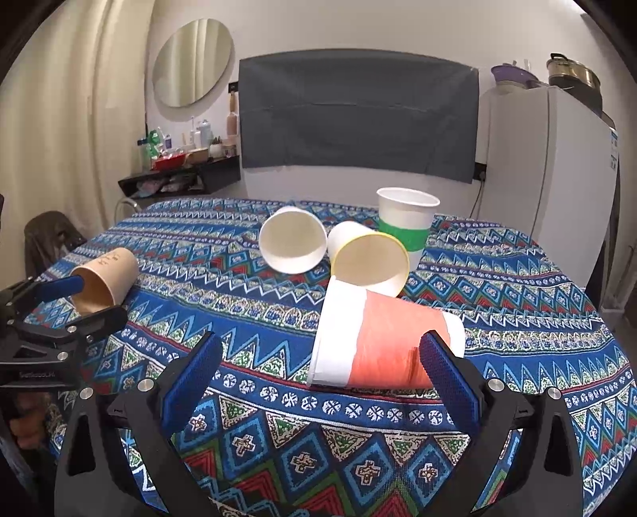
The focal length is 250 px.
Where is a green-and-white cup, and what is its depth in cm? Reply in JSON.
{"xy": [405, 210], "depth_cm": 24.1}
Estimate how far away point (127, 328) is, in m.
0.19
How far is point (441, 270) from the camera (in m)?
0.29
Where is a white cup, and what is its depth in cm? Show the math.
Pixel: (293, 238)
Edges: (282, 272), (303, 210)
Size in the image = √((303 - 282)² + (272 - 210)²) = 65 px
Actual size ≈ 7.6 cm
Distance = focal length × actual size / size in the image = 250 × 7.6 / 65 = 29.2 cm
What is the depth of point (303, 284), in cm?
26.4
